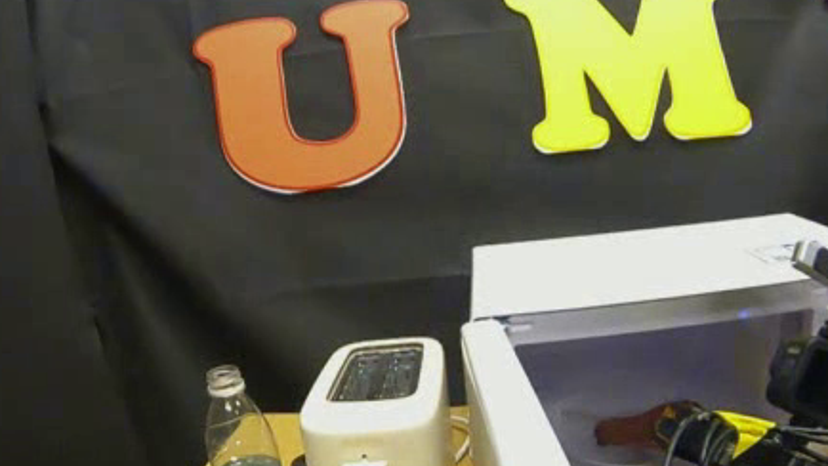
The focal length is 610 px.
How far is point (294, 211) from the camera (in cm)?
82.9
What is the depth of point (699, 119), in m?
0.734
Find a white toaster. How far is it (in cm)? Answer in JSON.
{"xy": [376, 407], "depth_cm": 48.3}
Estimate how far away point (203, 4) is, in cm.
79.1
